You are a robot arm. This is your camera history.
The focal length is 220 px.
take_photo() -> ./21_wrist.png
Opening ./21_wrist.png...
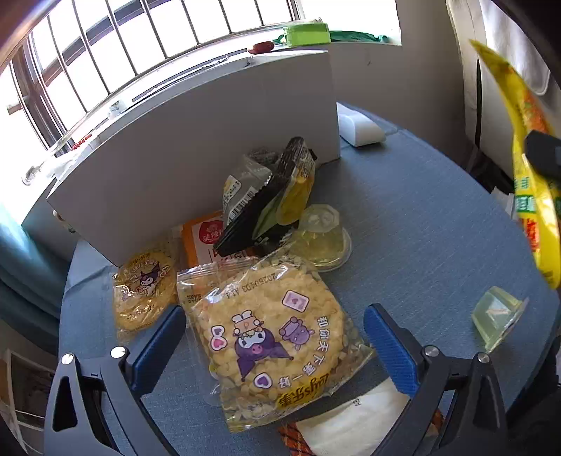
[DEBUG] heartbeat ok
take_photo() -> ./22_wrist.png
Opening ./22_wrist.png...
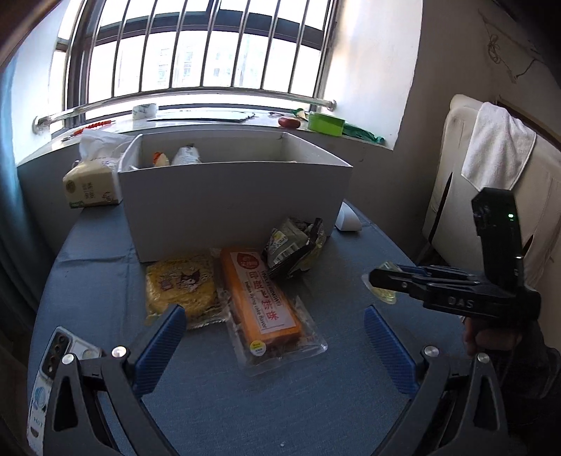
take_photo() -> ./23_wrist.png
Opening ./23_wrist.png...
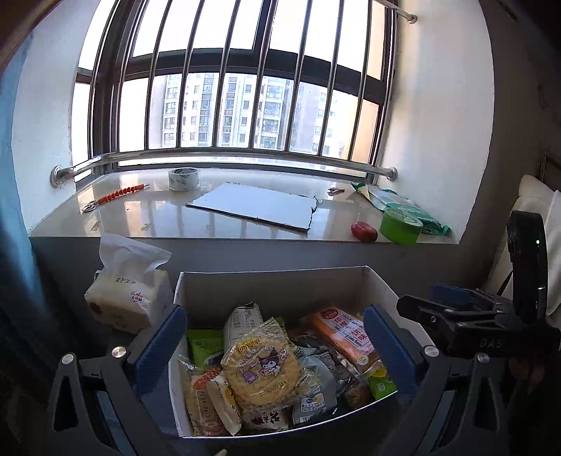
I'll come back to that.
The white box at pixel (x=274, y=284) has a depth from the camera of thirty centimetres.
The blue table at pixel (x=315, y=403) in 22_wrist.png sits fifteen centimetres from the camera.
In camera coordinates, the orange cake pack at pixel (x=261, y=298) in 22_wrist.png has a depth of twenty-one centimetres.
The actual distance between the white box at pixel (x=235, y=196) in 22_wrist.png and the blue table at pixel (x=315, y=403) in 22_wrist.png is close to twenty-two centimetres.
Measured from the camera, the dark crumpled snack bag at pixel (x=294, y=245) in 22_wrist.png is twenty-three centimetres away.
